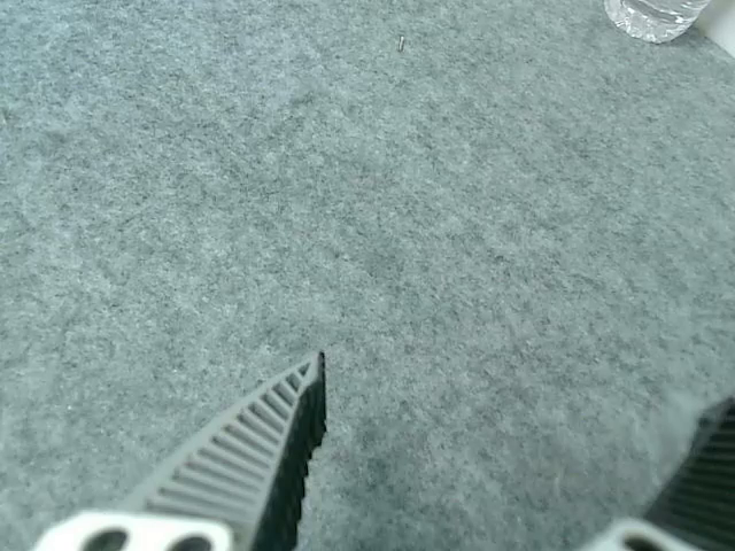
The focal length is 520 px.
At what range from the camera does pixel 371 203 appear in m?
0.178

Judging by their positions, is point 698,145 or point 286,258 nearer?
point 286,258

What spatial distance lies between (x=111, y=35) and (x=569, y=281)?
0.585 feet

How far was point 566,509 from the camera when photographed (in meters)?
0.150

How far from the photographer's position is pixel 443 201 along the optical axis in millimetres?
182

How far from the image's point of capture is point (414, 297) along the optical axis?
0.161 meters

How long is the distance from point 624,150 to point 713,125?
0.060 metres

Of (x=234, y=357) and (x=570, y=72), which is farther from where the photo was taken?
(x=570, y=72)

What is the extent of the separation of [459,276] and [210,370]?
82mm

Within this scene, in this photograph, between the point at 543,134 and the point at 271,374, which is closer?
the point at 271,374

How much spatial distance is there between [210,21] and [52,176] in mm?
81

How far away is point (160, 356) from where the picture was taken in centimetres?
14.4

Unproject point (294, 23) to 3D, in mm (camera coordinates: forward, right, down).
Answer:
(202, -24, -95)

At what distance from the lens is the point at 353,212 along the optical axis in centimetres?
17.5

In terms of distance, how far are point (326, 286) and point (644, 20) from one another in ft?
0.714

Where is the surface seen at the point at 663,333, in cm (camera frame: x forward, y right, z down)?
(18.2, 10.7, 2.2)

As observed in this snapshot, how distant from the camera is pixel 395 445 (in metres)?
0.144

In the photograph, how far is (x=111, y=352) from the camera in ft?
0.467

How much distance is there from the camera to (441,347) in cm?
15.8

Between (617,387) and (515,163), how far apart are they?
0.087 m

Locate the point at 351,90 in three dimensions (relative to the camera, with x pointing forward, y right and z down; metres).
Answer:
(0.197, -0.002, -0.068)
